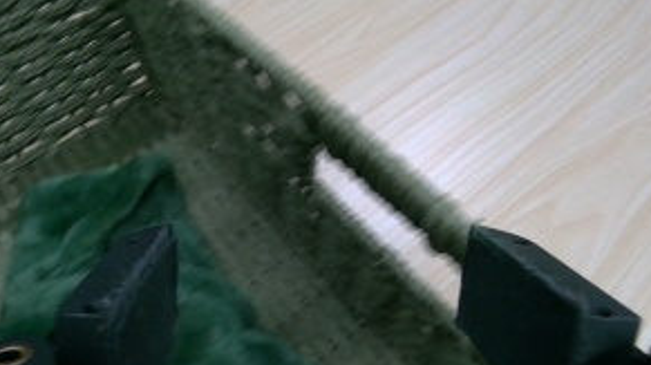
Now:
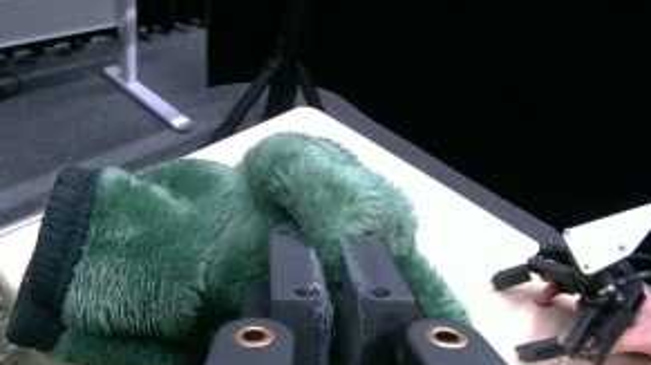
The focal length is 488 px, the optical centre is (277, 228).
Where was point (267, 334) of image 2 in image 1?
moved
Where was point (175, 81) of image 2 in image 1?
out of view
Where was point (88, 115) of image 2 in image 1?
out of view
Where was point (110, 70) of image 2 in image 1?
out of view
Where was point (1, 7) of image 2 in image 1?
out of view
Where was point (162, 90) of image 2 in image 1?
out of view
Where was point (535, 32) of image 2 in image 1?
out of view
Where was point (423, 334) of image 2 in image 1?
on the gripper
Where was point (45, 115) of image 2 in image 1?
out of view
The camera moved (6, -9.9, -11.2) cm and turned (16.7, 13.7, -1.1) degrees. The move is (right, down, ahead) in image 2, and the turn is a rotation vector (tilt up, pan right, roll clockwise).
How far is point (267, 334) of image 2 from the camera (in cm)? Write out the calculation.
In image 1: it moved, so can't triangulate
Depth ~ 7.3 cm
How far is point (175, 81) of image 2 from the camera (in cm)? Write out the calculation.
In image 1: out of view, so can't triangulate
Depth ~ 202.9 cm
